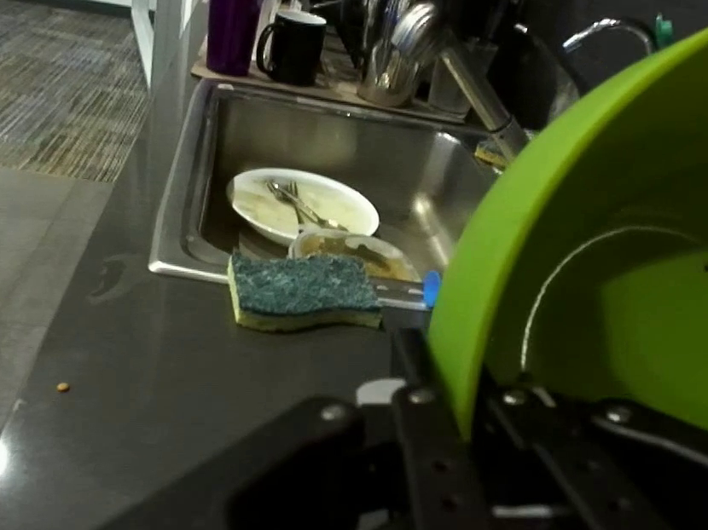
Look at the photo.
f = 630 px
### To push the lime-green bowl at (656, 279) off the nearer of the photo's left and right edges, which side of it do I poke, right or left?
left

### Moving the lime-green bowl at (656, 279) away from the photo's centre by pulling: which side is the puller on, left or right?
right

